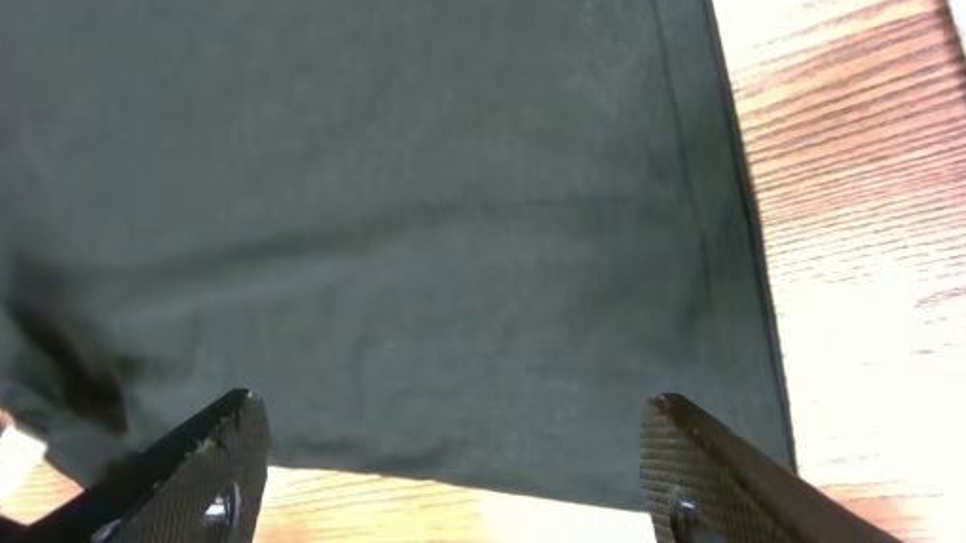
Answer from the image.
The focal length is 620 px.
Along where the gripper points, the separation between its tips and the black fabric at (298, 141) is 8.4 in.
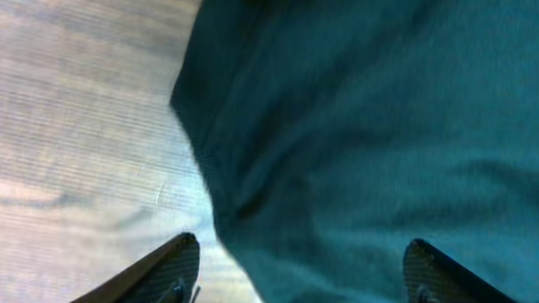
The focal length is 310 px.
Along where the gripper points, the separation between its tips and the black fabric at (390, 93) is 2.0 in.
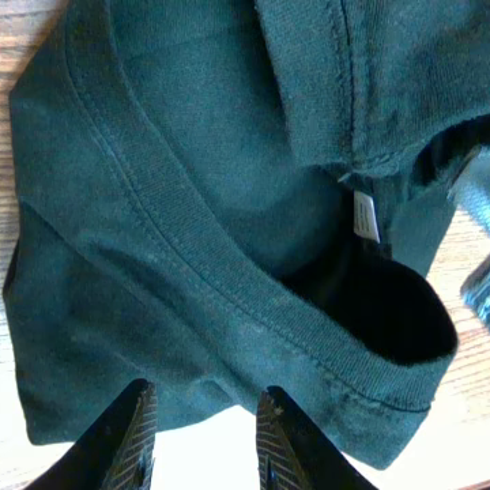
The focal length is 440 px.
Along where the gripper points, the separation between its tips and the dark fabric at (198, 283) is 2.5 in.
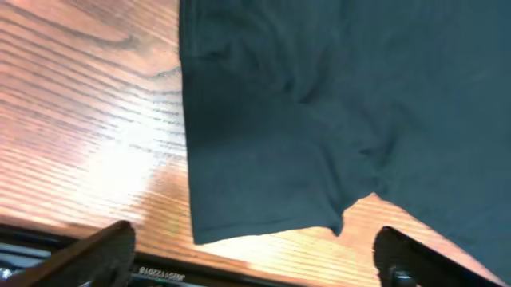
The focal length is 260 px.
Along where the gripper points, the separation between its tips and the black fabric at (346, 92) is 5.3 in.
